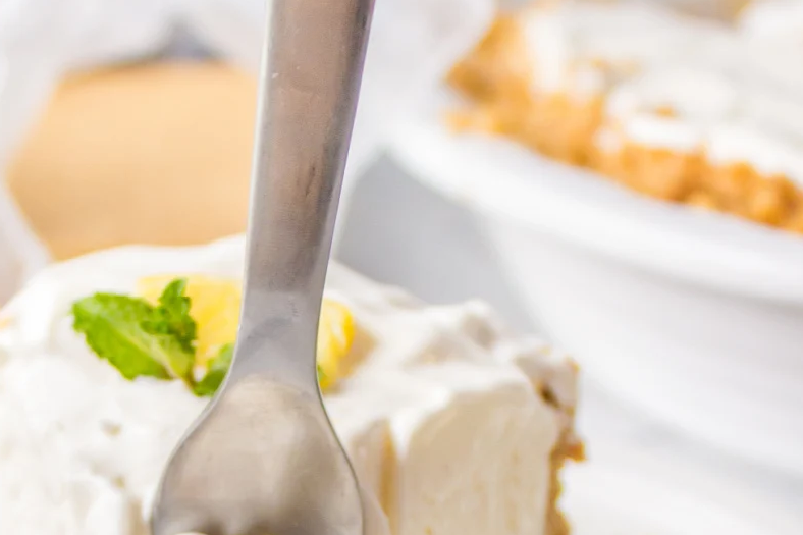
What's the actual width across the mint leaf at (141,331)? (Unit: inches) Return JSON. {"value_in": 0.7}
